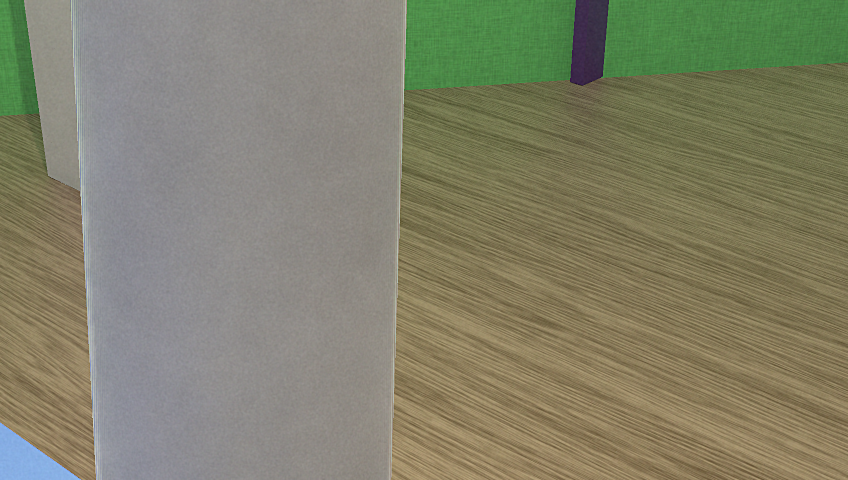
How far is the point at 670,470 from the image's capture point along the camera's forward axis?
2.020m

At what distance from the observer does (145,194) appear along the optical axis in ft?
0.907

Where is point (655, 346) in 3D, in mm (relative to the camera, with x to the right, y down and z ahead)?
(441, 203, 2357)

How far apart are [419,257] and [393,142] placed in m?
2.370

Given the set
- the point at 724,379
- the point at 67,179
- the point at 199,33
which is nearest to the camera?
the point at 199,33

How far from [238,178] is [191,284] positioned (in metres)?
0.028

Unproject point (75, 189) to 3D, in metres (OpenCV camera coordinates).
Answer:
(-0.830, -0.120, 2.948)

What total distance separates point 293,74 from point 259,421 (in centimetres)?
8.3

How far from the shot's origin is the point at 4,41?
128.81 inches

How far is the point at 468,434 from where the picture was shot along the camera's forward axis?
2.100 meters

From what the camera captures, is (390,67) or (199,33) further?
(390,67)

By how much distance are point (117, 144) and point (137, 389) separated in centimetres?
5.9

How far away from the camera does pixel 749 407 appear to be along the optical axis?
7.158 ft

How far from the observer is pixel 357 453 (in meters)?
0.310

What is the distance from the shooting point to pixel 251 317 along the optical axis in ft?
0.928

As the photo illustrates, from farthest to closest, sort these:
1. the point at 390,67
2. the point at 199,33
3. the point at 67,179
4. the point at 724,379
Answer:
the point at 67,179 → the point at 724,379 → the point at 390,67 → the point at 199,33

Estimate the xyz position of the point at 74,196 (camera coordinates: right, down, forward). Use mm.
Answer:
(-823, -102, 2913)

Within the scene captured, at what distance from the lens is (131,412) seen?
0.298 metres

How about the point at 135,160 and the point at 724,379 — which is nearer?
the point at 135,160

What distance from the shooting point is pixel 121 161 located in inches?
10.93
